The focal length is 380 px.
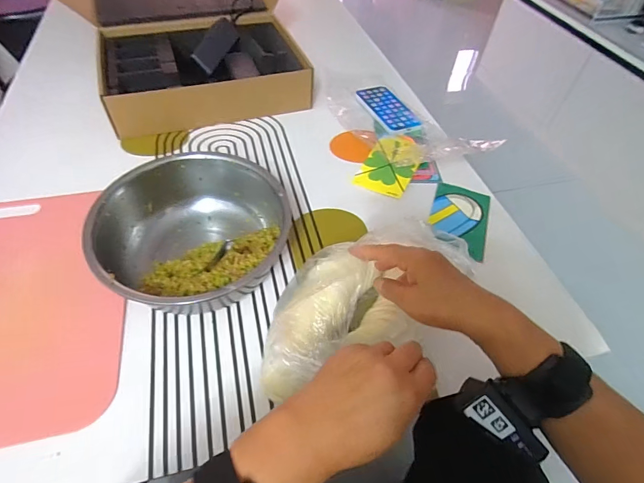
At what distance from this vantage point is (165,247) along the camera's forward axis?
51.2cm

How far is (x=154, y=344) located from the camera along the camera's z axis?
1.409 feet

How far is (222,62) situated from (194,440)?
0.651m

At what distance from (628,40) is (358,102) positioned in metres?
1.073

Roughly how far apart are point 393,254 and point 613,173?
141.1 centimetres

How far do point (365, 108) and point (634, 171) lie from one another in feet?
3.543

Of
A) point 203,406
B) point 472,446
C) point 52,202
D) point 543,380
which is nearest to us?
point 543,380

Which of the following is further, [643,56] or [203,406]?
[643,56]

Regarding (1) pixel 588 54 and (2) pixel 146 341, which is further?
(1) pixel 588 54

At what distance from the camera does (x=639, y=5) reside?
1.188 meters

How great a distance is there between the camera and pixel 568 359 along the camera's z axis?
0.281 m

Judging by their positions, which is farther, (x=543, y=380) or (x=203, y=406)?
(x=203, y=406)

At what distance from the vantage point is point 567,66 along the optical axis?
52.06 inches

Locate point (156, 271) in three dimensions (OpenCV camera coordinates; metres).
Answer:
(-0.189, 0.034, 0.432)

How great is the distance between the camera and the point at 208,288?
0.408 metres

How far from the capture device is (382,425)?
25.0cm

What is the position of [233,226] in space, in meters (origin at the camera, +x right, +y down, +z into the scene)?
(-0.127, -0.022, 0.544)

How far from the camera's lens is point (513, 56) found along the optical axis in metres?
1.585

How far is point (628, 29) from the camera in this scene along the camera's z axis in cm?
119.9

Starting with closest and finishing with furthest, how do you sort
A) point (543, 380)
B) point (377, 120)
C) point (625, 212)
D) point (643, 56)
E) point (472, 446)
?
point (543, 380) < point (472, 446) < point (377, 120) < point (643, 56) < point (625, 212)

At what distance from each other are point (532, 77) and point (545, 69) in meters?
0.083

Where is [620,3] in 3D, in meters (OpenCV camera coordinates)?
(0.950, -0.758, 1.195)

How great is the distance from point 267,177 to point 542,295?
409 mm
